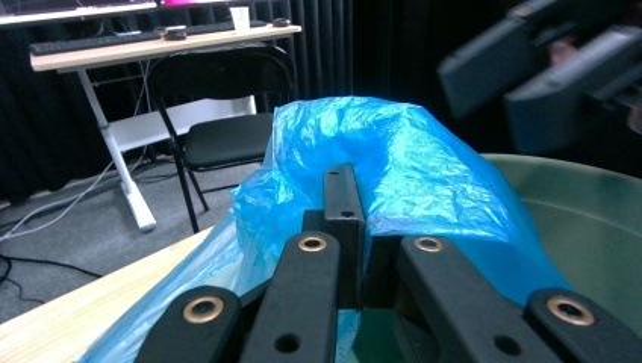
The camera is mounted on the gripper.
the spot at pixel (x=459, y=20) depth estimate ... 126 centimetres
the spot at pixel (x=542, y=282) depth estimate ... 9 centimetres
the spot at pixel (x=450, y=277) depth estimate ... 6 centimetres
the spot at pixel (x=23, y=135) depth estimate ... 160 centimetres
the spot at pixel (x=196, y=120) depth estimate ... 176 centimetres
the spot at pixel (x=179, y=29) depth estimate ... 134 centimetres
